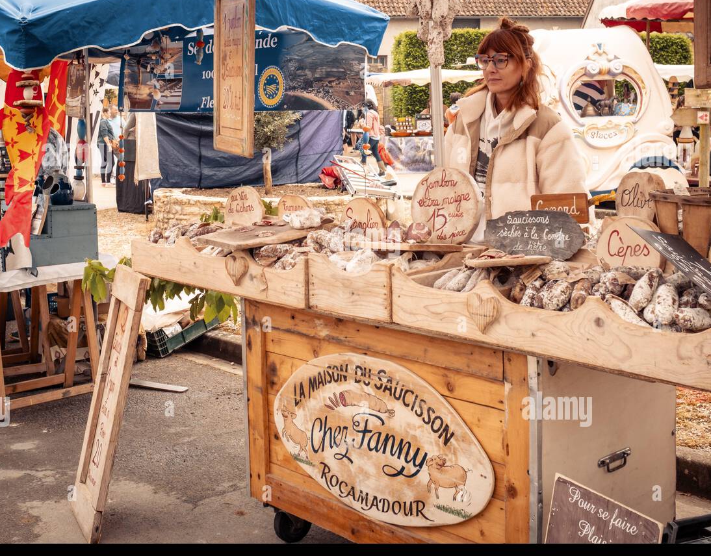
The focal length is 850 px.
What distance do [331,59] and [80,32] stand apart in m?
2.38

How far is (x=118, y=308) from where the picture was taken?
3660mm

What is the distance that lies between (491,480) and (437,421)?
26 centimetres

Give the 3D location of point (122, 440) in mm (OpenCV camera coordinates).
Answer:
(-1352, 941, 4950)

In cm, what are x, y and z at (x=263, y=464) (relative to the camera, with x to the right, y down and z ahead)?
(-37, 74, 340)

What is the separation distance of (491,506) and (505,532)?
0.28ft

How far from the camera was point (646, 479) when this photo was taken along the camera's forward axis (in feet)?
9.10

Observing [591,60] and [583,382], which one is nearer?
[583,382]

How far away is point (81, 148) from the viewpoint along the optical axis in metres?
6.17

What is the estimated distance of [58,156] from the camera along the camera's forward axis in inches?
219

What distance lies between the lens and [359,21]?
251 inches

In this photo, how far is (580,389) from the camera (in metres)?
2.46

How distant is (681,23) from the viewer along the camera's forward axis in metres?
11.7

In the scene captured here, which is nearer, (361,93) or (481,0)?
(361,93)

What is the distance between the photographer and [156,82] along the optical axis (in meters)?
6.78

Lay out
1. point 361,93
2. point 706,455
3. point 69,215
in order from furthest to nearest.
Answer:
point 361,93 > point 69,215 > point 706,455

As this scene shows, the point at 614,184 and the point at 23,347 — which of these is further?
the point at 614,184

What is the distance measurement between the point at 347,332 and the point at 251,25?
142 cm

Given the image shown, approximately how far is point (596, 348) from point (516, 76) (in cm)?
177

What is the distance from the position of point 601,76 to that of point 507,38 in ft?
24.8

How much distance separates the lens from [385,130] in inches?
776

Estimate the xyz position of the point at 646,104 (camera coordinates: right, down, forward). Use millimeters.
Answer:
(3633, -2171, 10542)

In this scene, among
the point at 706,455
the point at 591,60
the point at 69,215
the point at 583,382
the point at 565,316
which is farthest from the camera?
the point at 591,60
